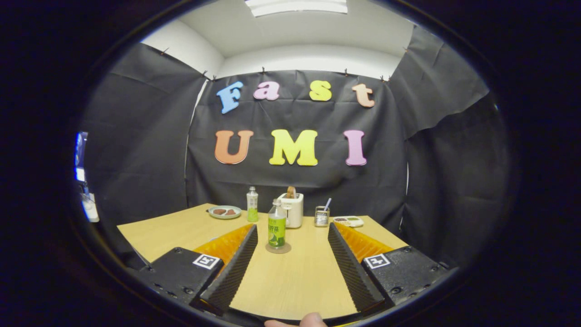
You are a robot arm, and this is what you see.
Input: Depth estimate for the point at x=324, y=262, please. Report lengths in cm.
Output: Depth: 35.4 cm.
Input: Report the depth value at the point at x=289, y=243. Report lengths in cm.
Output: It's 50.0 cm away.
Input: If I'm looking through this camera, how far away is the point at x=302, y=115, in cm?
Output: Looks like 104.7 cm.
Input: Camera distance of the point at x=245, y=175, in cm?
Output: 100.3 cm, roughly.
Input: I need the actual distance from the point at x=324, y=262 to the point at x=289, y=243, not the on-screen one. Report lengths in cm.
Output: They're about 18.5 cm apart.
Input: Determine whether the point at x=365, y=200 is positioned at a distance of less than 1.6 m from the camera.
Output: Yes
